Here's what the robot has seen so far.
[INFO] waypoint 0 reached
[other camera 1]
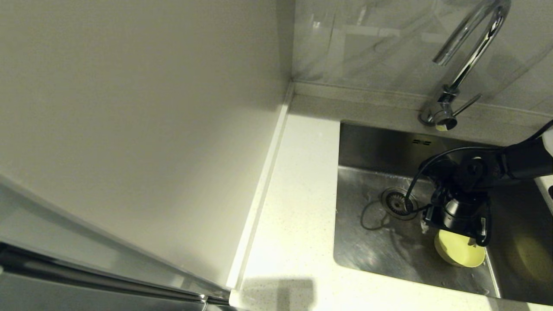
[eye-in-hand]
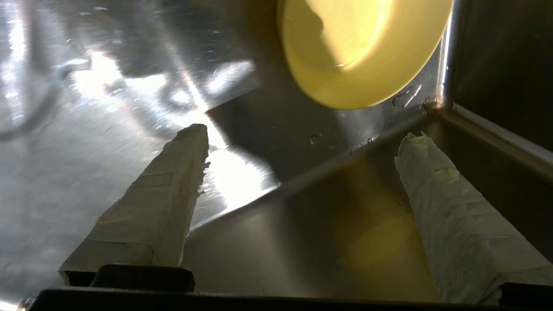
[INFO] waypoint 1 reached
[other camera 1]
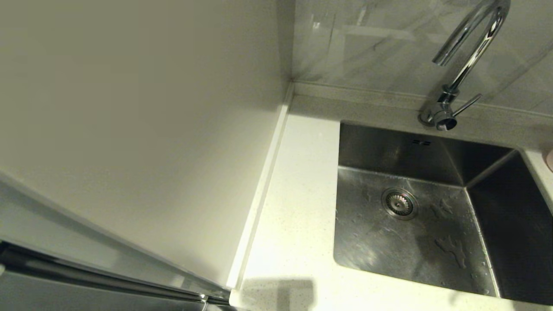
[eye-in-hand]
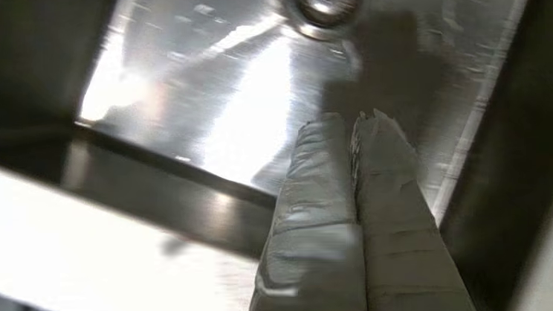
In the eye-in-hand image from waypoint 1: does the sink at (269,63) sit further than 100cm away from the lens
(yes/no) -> No
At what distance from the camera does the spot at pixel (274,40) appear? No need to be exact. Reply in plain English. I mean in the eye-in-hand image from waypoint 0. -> That's 21cm.
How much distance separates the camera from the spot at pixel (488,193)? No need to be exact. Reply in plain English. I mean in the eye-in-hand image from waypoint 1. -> Approximately 54cm.
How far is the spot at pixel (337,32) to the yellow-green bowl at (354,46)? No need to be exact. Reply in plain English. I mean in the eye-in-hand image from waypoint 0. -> I get 2cm.
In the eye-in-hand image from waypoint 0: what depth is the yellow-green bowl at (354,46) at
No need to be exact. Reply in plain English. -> Close to 23cm.
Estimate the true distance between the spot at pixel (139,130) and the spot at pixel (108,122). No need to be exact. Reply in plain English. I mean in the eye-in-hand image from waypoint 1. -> roughly 4cm
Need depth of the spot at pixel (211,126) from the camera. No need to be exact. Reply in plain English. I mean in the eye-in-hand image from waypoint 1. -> Close to 62cm.
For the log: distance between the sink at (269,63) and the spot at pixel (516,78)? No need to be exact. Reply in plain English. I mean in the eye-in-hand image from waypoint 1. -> Around 31cm.
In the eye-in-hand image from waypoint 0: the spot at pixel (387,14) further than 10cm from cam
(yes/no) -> Yes
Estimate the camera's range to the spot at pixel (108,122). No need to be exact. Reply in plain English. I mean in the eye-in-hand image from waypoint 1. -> Close to 62cm.
